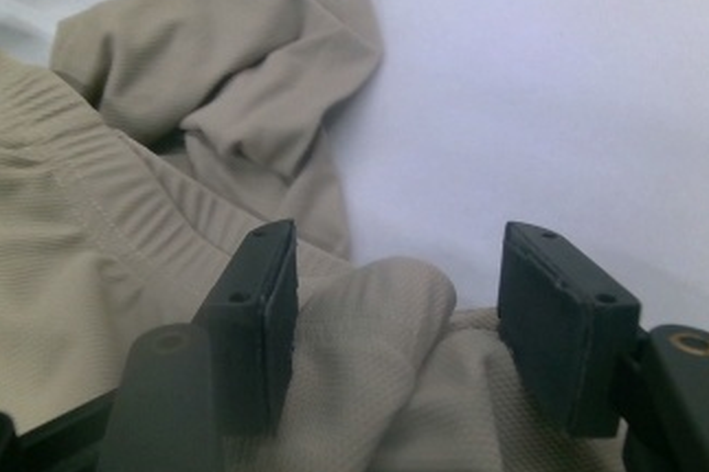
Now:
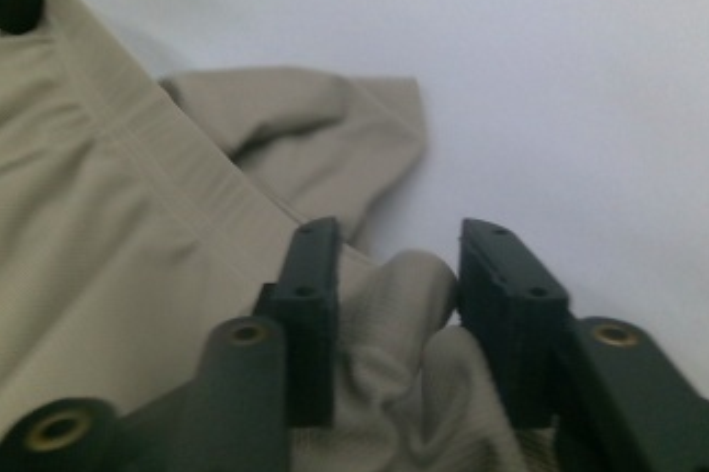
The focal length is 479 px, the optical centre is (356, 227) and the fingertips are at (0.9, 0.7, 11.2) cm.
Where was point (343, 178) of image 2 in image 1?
[295, 94]
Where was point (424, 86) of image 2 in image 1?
out of view
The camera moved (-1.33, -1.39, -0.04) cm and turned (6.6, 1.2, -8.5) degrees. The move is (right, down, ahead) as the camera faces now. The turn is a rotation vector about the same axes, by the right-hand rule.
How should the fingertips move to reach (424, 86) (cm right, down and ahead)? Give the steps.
In image 1: out of view, so can't triangulate
Depth ≈ 21.3 cm
Right of the camera = (x - centre x) * depth / focal length = (424 - 356) * 21.3 / 479 = 3.0 cm
Down from the camera = (y - centre y) * depth / focal length = (86 - 227) * 21.3 / 479 = -6.3 cm
From the fingertips = (right, down, depth) - fingertips = (3.0, -6.3, 21.3) - (0.9, 0.7, 11.2) = (2.1, -7.0, 10.1) cm
Between the fingers? no
